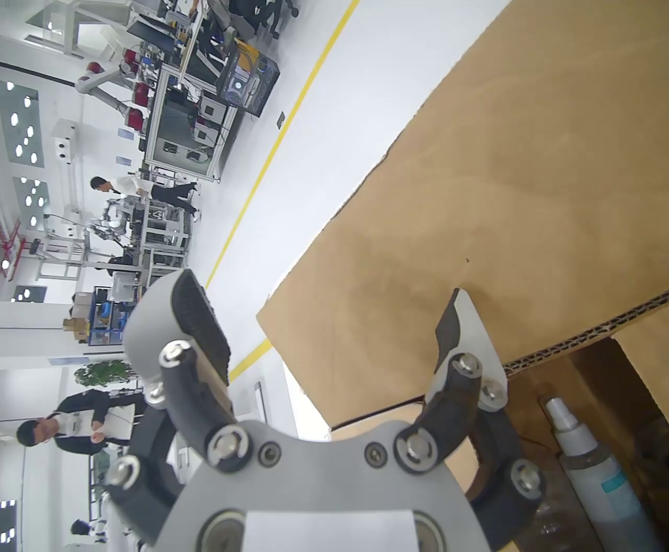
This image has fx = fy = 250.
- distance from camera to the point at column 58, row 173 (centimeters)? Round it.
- 443 cm
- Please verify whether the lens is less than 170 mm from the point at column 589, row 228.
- yes
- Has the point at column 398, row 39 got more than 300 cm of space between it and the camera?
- no
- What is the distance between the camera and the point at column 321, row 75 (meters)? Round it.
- 1.69 m
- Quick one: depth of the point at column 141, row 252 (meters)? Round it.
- 4.44 m
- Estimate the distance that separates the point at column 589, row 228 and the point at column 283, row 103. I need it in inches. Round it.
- 100 in
